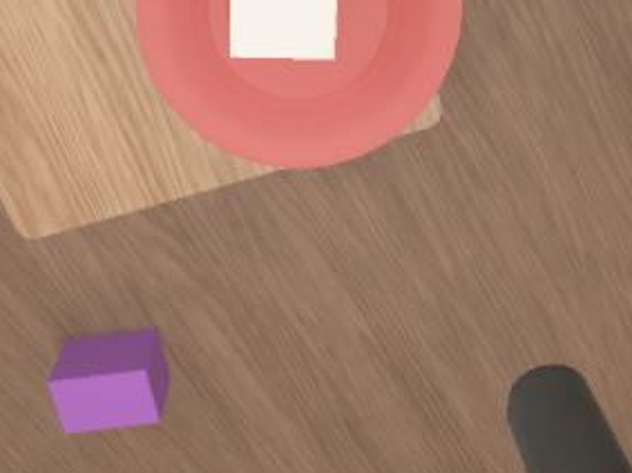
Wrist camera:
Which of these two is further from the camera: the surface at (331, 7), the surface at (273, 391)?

The surface at (273, 391).

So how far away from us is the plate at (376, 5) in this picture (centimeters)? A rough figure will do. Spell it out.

Forty-three centimetres.

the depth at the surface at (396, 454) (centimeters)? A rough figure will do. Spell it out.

Fifty-eight centimetres.

